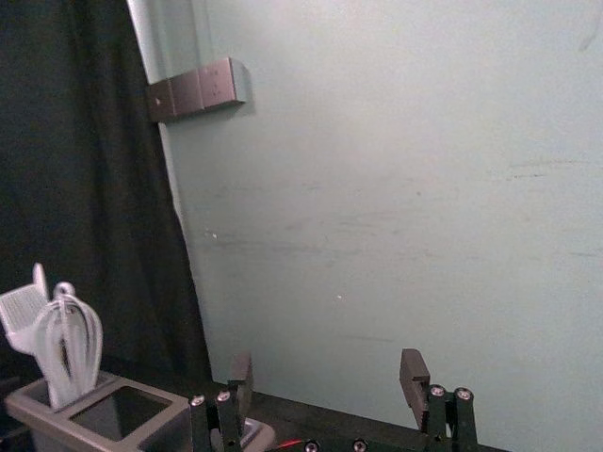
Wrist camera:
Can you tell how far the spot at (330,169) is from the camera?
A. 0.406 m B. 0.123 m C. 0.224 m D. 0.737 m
D
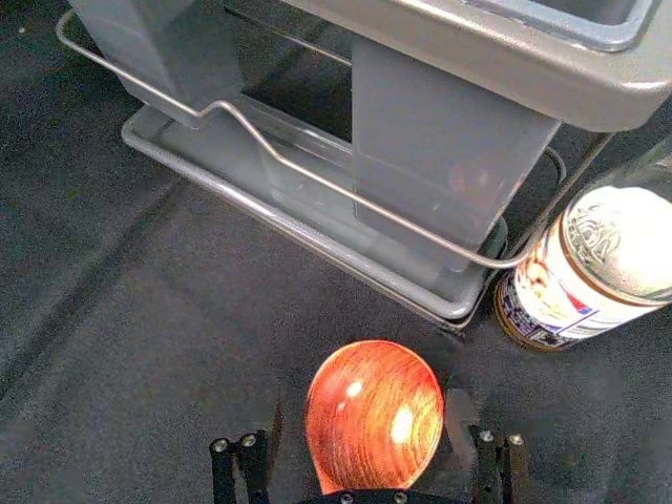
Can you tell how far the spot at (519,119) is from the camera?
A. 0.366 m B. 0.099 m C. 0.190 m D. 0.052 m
B
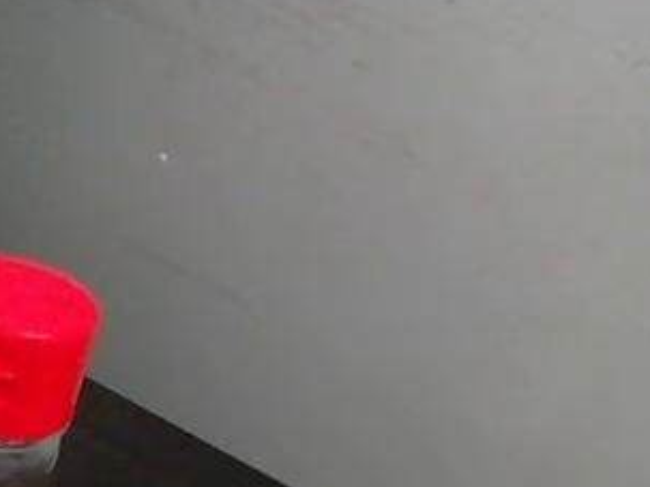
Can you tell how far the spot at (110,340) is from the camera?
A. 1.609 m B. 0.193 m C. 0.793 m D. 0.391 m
C
